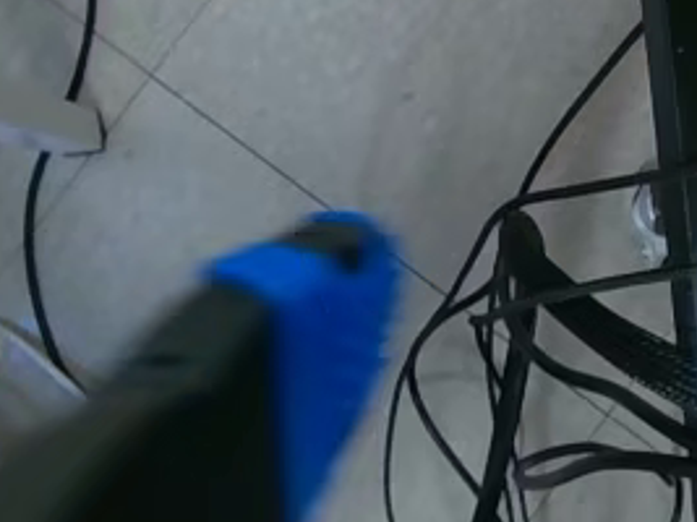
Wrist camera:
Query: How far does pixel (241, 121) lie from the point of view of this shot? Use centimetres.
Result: 79.8
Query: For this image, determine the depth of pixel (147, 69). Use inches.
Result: 31.6
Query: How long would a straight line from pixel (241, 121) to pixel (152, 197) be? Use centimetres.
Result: 8.9
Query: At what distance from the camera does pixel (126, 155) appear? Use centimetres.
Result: 80.8
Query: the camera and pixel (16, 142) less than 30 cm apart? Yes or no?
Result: No
